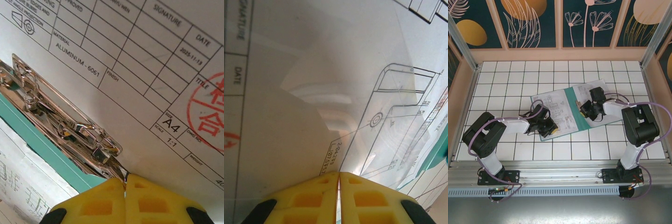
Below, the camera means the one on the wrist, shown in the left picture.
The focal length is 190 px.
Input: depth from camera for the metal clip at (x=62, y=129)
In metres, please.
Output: 0.104 m, roughly.
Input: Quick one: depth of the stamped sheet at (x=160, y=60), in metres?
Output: The stamped sheet at (x=160, y=60) sits about 0.057 m away.
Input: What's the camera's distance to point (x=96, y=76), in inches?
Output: 2.8 in or so.
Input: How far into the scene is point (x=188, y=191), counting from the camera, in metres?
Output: Looks like 0.073 m.
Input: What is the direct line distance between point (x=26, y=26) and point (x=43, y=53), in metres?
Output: About 0.012 m apart.
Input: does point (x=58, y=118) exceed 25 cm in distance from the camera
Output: No
